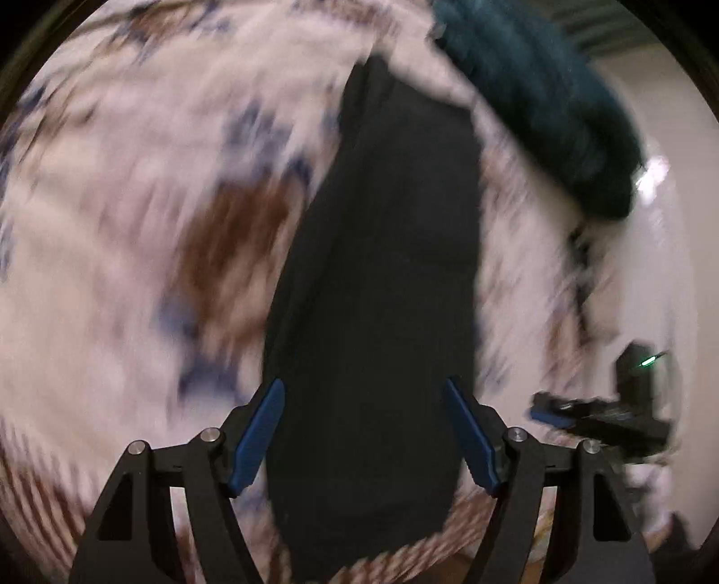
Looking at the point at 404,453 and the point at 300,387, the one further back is the point at 404,453.
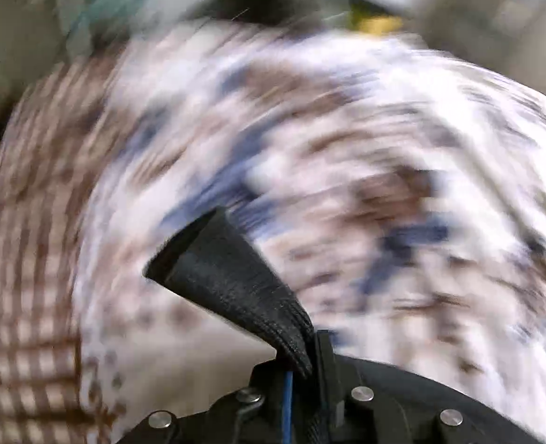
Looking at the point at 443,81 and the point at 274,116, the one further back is the point at 443,81.
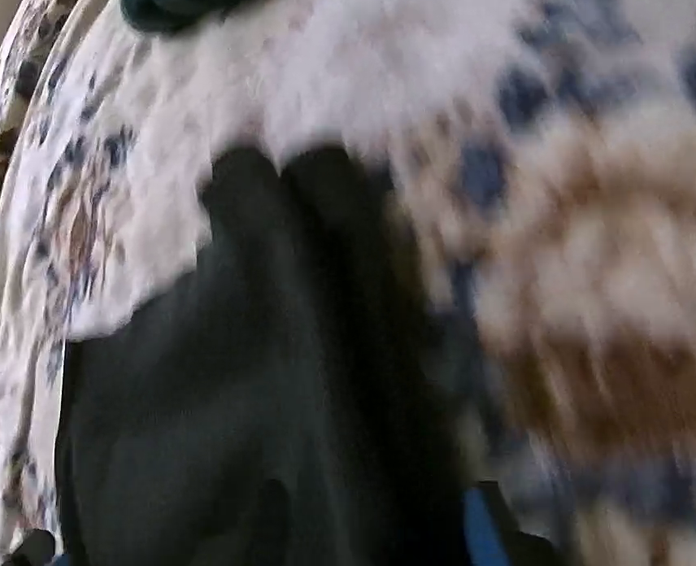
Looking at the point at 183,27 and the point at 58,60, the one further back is the point at 58,60.
